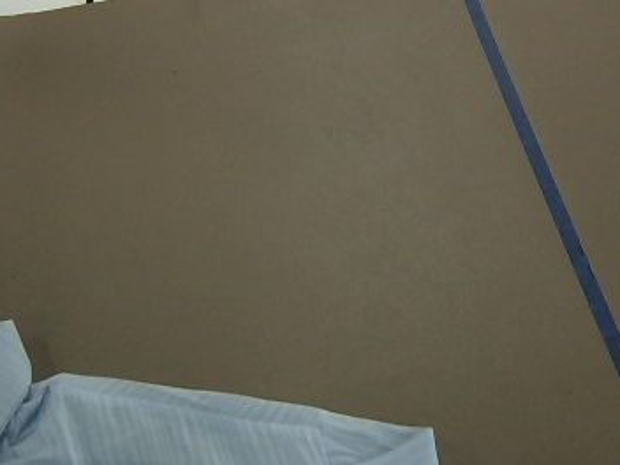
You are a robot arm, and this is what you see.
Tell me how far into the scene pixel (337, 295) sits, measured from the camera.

About 46.3 cm

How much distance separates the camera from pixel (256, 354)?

About 44.5 cm

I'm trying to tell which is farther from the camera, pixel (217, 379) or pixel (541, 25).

Pixel (541, 25)

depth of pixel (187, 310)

About 46.0 cm

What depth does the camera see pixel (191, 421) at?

About 42.6 cm

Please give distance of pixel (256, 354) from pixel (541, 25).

About 30.8 cm

